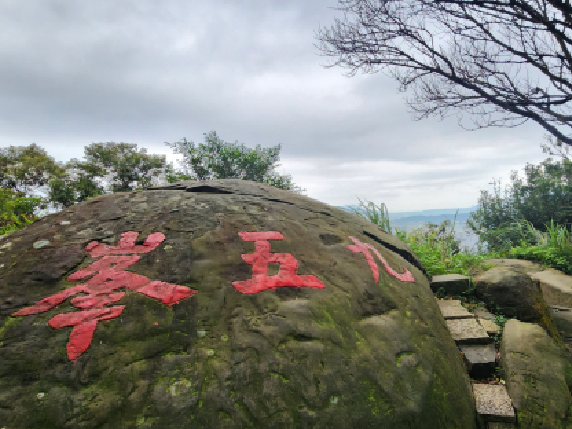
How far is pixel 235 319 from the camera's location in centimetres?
180

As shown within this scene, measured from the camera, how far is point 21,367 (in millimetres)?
1543

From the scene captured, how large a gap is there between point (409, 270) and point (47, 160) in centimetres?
1810

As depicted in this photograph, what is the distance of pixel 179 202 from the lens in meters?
2.65

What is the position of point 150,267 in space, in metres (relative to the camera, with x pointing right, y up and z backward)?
(-0.76, -0.31, -2.04)

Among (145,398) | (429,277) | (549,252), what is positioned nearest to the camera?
(145,398)

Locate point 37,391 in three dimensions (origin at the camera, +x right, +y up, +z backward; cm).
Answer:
(-101, -73, -147)

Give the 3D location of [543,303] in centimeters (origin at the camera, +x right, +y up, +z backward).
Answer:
(264, -91, -332)

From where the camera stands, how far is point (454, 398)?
1885mm

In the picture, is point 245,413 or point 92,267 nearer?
point 245,413

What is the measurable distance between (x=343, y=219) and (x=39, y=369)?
7.87 ft

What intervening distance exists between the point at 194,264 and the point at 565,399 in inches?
93.6

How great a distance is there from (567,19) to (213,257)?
687cm

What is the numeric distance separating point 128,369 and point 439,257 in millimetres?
4329

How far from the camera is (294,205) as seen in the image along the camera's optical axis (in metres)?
3.03

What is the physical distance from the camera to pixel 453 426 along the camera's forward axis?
1.76 m

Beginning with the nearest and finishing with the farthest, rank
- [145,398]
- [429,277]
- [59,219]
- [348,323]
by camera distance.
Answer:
1. [145,398]
2. [348,323]
3. [59,219]
4. [429,277]

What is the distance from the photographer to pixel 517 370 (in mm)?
2090

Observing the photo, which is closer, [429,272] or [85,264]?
[85,264]

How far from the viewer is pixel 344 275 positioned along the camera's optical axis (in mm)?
2282

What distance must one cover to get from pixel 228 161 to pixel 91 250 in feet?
32.4

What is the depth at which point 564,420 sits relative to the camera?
71.9 inches

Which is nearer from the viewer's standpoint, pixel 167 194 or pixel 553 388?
pixel 553 388
